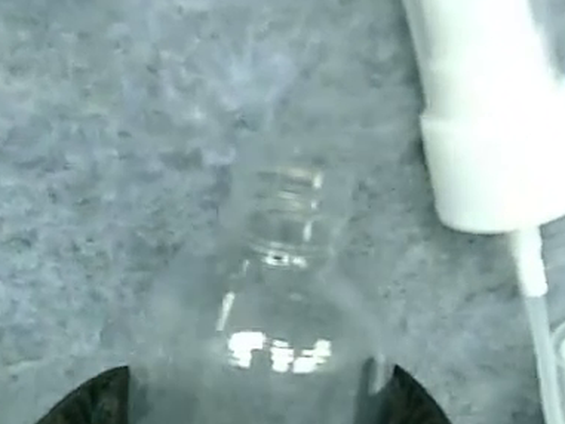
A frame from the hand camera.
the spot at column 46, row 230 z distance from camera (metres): 0.116
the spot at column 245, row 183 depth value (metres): 0.115
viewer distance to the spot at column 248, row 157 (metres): 0.113
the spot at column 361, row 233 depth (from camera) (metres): 0.119
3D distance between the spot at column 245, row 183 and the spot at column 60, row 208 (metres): 0.033
